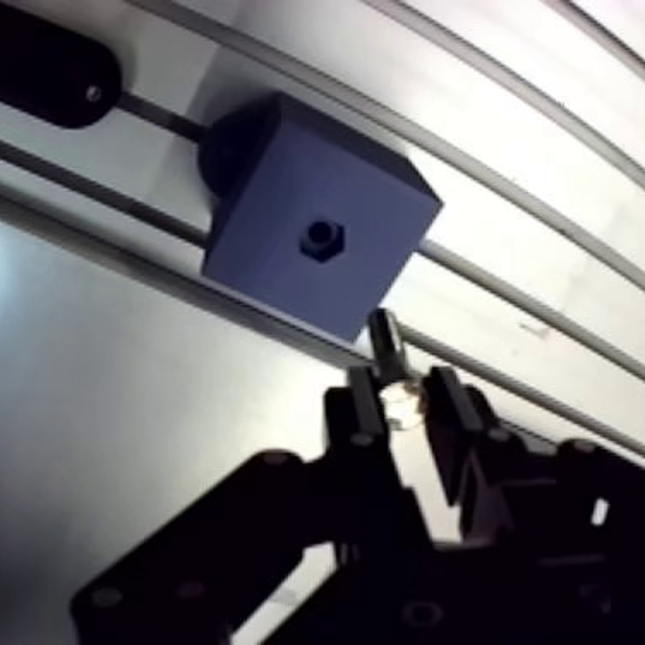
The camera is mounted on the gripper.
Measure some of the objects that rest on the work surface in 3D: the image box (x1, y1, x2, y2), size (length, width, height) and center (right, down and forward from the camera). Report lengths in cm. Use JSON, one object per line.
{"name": "blue block", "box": [199, 94, 443, 340], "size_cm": [9.1, 7.8, 6.5], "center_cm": [-1.1, -5.6, 29.0]}

